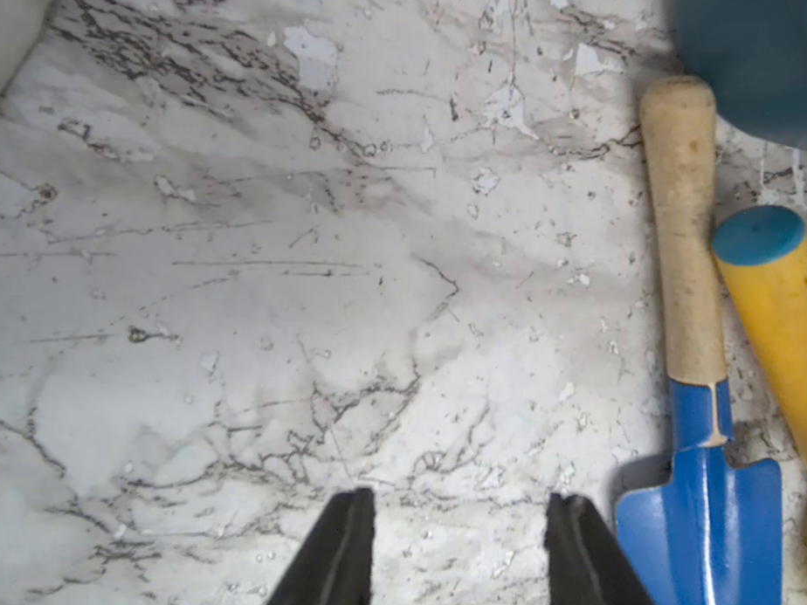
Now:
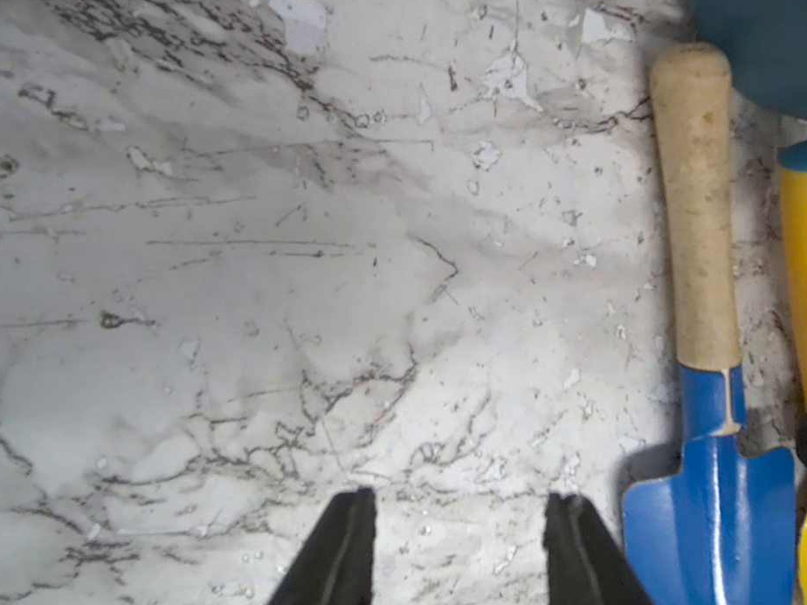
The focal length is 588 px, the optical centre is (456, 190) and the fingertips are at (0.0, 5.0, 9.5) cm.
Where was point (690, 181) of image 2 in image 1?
[677, 205]
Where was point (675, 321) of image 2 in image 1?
[664, 337]
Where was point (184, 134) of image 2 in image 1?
[206, 163]
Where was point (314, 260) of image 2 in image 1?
[324, 279]
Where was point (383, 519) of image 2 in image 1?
[386, 523]
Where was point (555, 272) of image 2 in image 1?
[551, 291]
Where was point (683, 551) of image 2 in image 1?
[674, 558]
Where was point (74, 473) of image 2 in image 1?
[103, 476]
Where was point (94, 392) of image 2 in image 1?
[122, 401]
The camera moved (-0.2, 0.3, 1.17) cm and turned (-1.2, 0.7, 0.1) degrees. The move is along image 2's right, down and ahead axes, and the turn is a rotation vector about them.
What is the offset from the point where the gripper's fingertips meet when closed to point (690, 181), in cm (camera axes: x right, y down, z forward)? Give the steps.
Same point in image 1: (677, 205)
Lens distortion: small
With the camera's turn undone = (677, 205) rotated by (1.2, -0.7, -0.1) degrees = (669, 192)
Shift in x = 669 - 690 = -21 px
Pixels from centre = 669 - 456 = 213 px
Depth = (focal length × move right - pixels from centre × move ahead) / shift = (588 × (-0.2) - 213 × 1.17) / (-21) = (-117.6 - 249.21) / (-21) = -366.81 / (-21) = 17.5 cm
Right of the camera = (x - centre x) × depth / focal length = (690 - 456) × 17.5 / 588 = 7.0 cm
Down from the camera = (y - centre y) × depth / focal length = (181 - 190) × 17.5 / 588 = -0.3 cm
Offset = (right, down, depth) - fingertips = (7.0, -0.3, 17.5) - (0.0, 5.0, 9.5) = (7.0, -5.3, 8.0) cm
Between the fingers? no
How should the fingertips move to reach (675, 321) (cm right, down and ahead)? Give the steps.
Same point in image 1: (664, 337)
Lens distortion: small
With the camera's turn undone = (664, 337) rotated by (1.2, -0.7, -0.1) degrees = (655, 323)
Shift in x = 655 - 675 = -20 px
Pixels from centre = 655 - 456 = 199 px
Depth = (focal length × move right - pixels from centre × move ahead) / shift = (588 × (-0.2) - 199 × 1.17) / (-20) = (-117.6 - 232.83) / (-20) = -350.43 / (-20) = 17.5 cm
Right of the camera ≈ 6.5 cm
Down from the camera ≈ 3.7 cm
Offset = (right, down, depth) - fingertips = (6.5, 3.7, 17.5) - (0.0, 5.0, 9.5) = (6.5, -1.3, 8.0) cm
Between the fingers? no
